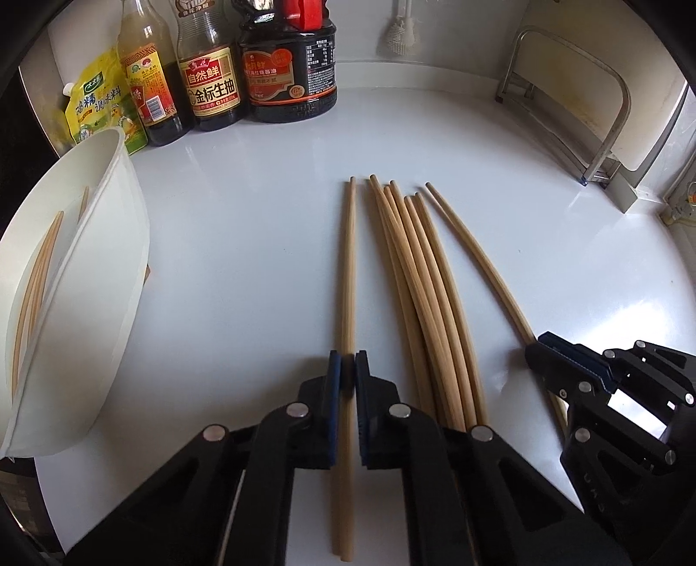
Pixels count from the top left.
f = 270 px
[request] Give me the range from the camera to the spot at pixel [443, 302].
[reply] 13.9 cm
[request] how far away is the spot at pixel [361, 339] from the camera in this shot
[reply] 13.6 cm
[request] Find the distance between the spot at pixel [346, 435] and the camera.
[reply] 11.2 cm
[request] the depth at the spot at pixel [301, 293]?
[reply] 14.7 cm
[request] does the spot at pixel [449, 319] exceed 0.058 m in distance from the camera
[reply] Yes
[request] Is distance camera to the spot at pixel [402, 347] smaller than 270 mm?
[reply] Yes
